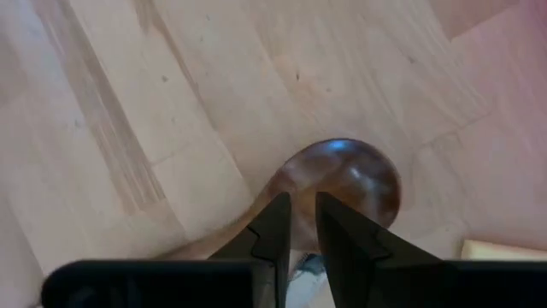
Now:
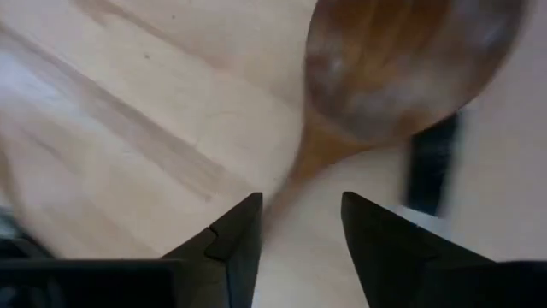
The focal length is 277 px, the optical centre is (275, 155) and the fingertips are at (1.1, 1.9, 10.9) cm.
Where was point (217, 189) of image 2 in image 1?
[146, 209]
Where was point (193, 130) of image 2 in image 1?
[160, 152]
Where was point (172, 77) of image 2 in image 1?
[174, 109]
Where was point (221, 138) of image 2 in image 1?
[180, 174]
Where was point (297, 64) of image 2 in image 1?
[270, 167]
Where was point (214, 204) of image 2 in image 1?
[133, 219]
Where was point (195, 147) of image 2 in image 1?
[152, 165]
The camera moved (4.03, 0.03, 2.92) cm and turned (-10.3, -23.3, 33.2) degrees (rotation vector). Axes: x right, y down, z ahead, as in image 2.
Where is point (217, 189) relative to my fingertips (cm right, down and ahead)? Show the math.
Same point in image 1: (146, 209)
Lens distortion: small
Without the rotation = (146, 209) rotated by (10.3, 23.3, -33.2) degrees = (294, 183)
Shift in x = 294 - 217 = 77 px
Pixels from centre = 294 - 275 = 19 px
Depth = (focal length × move right - pixels from centre × move ahead) / shift = (277 × 4.03 - 19 × 2.92) / 77 = (1116.31 - 55.48) / 77 = 1060.83 / 77 = 13.8 cm
Right of the camera = (x - centre x) × depth / focal length = (217 - 275) × 13.8 / 277 = -2.9 cm
Down from the camera = (y - centre y) × depth / focal length = (189 - 155) × 13.8 / 277 = 1.7 cm
Offset = (right, down, depth) - fingertips = (-2.9, 1.7, 13.8) - (1.1, 1.9, 10.9) = (-4.0, -0.2, 2.9) cm
If I closed now, would that point be between the fingertips? no
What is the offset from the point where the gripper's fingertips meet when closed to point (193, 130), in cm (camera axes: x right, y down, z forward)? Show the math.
Same point in image 1: (160, 152)
Lens distortion: small
Without the rotation = (160, 152) rotated by (10.3, 23.3, -33.2) degrees = (275, 134)
Shift in x = 275 - 193 = 82 px
Pixels from centre = 275 - 275 = 0 px
Depth = (focal length × move right - pixels from centre × move ahead) / shift = (277 × 4.03 - 0 × 2.92) / 82 = (1116.31 - 0) / 82 = 1116.31 / 82 = 13.6 cm
Right of the camera = (x - centre x) × depth / focal length = (193 - 275) × 13.6 / 277 = -4.0 cm
Down from the camera = (y - centre y) × depth / focal length = (130 - 155) × 13.6 / 277 = -1.2 cm
Offset = (right, down, depth) - fingertips = (-4.0, -1.2, 13.6) - (1.1, 1.9, 10.9) = (-5.1, -3.1, 2.7) cm
If I closed now, would that point be between the fingertips? no
